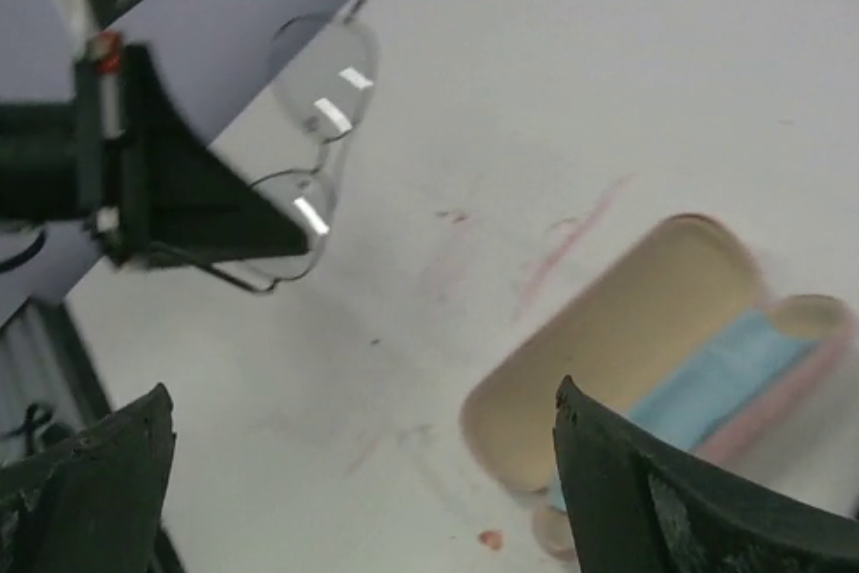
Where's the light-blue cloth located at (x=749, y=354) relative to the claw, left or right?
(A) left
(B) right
B

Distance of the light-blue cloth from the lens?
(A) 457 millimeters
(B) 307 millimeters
B

